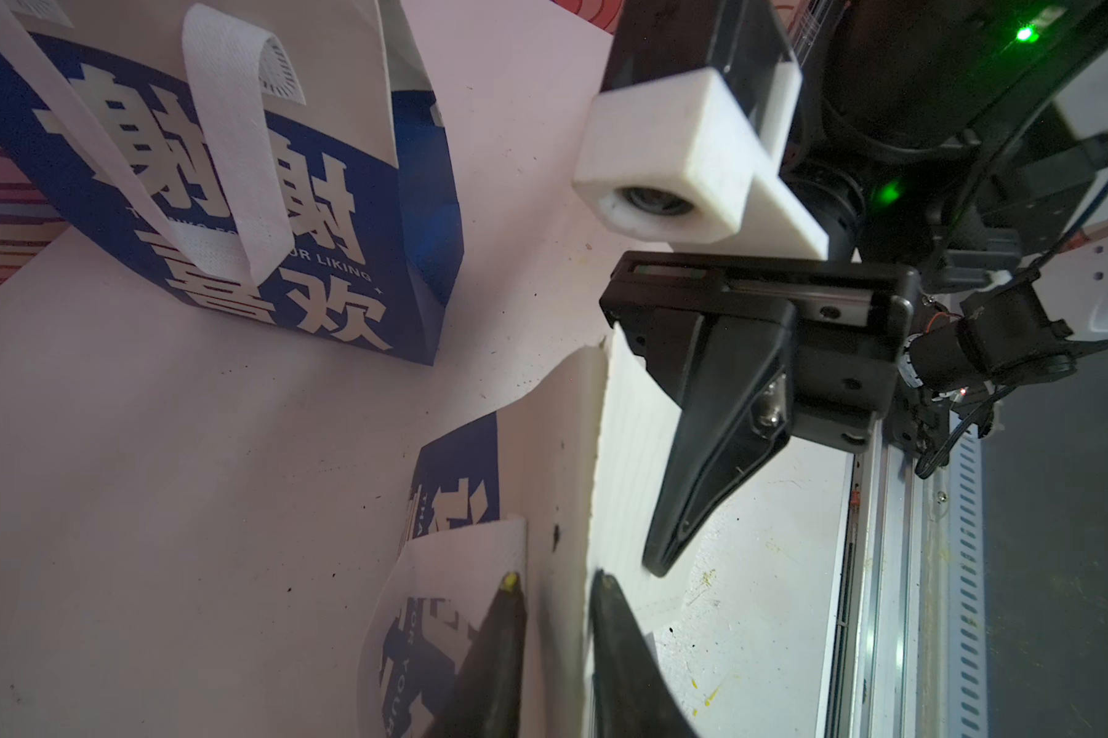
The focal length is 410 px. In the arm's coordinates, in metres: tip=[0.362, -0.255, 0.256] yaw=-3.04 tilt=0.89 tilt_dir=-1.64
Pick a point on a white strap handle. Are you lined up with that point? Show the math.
White strap handle: at (222, 42)
Spot straight below the gripper: (555, 596)
Error right in the image ≈ -0.114 m
Error up in the image ≈ 0.157 m
Image right, in the arm's axes = (cos(yaw), sin(yaw)) = (cos(-3.04), sin(-3.04)) = (-0.995, -0.101)
Image up, in the arm's axes = (-sin(yaw), cos(yaw)) = (0.101, -0.995)
Move = error right * image right + error up * image up = -0.114 * (-0.995, -0.101) + 0.157 * (0.101, -0.995) = (0.129, -0.145) m
Goal = tip + move = (0.362, -0.255) + (0.129, -0.145) = (0.491, -0.400) m
Length of the move = sqrt(0.129^2 + (-0.145)^2) = 0.194 m
Lined up (within 0.02 m)? 0.194 >= 0.02, so no
